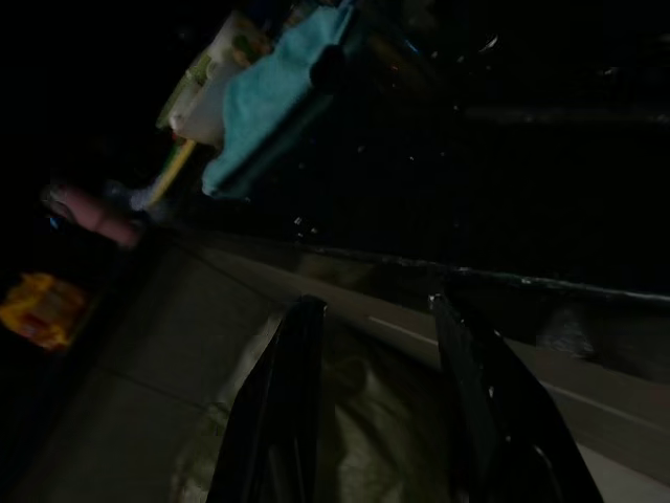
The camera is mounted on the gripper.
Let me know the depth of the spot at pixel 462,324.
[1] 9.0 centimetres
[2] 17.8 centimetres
1

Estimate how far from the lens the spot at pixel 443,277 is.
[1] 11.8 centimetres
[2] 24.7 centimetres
1

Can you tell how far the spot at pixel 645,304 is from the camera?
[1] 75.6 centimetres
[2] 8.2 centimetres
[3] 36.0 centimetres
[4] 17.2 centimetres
2

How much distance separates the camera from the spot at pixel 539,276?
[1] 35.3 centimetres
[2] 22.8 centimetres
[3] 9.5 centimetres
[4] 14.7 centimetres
3

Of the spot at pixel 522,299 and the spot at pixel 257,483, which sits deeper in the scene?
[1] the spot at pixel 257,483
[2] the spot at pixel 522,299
2

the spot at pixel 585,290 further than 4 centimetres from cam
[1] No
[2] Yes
2

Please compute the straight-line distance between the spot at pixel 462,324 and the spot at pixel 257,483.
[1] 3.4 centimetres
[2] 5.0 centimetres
2

